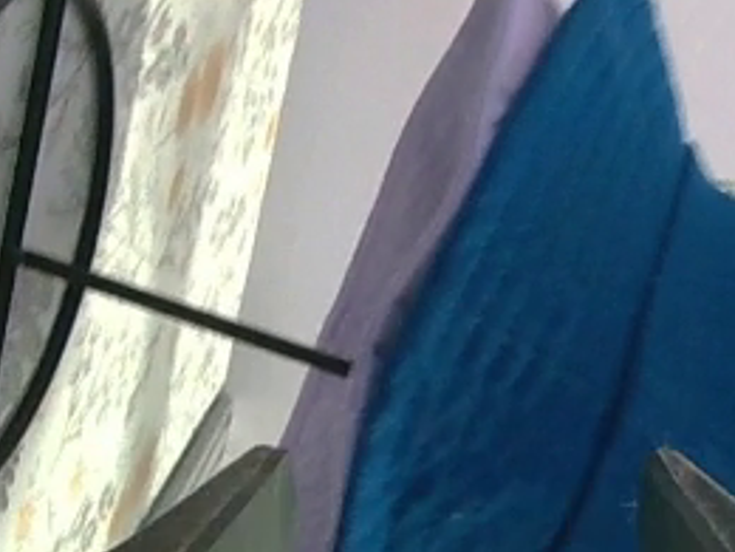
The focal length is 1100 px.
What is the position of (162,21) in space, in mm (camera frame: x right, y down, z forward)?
(-72, -90, 406)

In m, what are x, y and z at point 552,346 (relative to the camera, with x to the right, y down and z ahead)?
(0.036, 0.014, 0.210)

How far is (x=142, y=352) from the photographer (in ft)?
1.648

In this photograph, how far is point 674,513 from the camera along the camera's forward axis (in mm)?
123

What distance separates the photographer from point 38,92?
293 millimetres

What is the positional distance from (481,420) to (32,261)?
0.544 ft

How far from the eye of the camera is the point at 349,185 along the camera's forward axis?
2.676 ft

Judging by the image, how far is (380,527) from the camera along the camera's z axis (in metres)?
0.195

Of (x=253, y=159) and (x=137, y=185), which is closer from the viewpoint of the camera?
(x=137, y=185)

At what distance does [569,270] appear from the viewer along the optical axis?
0.699 ft

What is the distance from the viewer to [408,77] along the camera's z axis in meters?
0.790

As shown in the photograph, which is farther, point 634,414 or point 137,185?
point 137,185

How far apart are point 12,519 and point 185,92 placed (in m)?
0.189

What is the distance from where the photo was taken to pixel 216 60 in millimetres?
511

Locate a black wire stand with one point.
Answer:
(7, 264)

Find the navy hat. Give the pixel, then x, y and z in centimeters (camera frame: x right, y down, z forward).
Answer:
[623,428], at (5.1, 3.0, 21.4)

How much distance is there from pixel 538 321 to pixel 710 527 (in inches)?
4.02

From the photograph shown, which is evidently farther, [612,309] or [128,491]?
[128,491]

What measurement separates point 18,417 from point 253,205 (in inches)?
16.39
